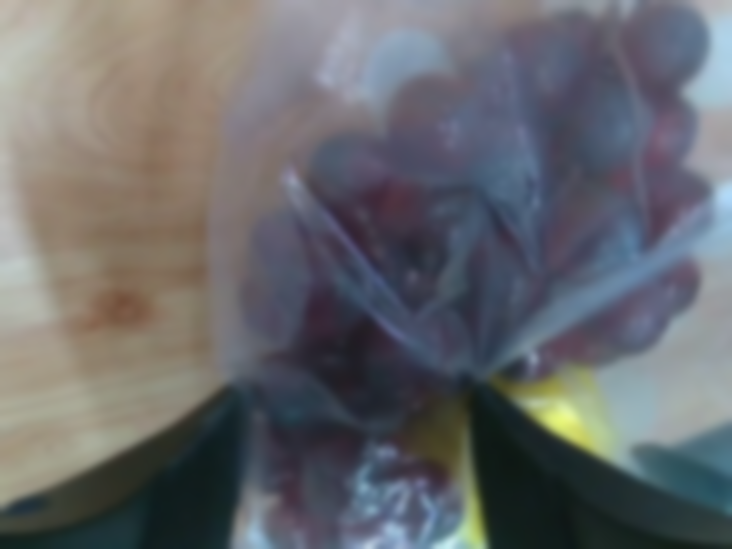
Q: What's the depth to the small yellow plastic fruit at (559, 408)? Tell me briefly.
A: Close to 154 mm.
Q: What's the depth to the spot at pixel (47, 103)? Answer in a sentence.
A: The depth is 136 mm.
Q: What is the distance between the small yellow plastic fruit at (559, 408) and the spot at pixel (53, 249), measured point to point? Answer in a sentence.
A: My estimate is 134 mm.
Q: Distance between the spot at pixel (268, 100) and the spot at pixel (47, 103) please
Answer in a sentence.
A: I get 51 mm.
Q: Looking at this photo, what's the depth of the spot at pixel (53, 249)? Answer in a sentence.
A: The camera is 144 mm from the spot at pixel (53, 249).
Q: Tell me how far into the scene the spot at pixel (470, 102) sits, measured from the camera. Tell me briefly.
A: Approximately 139 mm.
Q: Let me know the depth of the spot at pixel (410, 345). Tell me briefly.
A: Looks like 136 mm.
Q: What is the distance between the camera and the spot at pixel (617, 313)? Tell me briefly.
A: 148 mm.
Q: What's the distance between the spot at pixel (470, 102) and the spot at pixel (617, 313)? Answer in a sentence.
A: I'd say 63 mm.
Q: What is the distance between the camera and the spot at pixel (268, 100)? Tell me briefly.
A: 155 mm or so.
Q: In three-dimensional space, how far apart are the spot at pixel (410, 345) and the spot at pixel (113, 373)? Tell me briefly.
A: About 82 mm apart.
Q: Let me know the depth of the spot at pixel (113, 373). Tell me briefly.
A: 157 mm or so.
